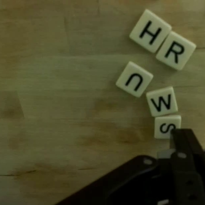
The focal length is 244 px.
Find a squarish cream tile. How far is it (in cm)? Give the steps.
Position in the image: (166, 128)
Opposite edges: (154, 127), (180, 127)
Apparent span = 180 - 154 = 26 px
Actual span ~ 1.9 cm
Depth = focal length * actual span / apparent span = 244 * 1.9 / 26 = 17.8 cm
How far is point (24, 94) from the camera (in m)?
0.172
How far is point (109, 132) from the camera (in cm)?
18.6
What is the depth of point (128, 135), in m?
0.186
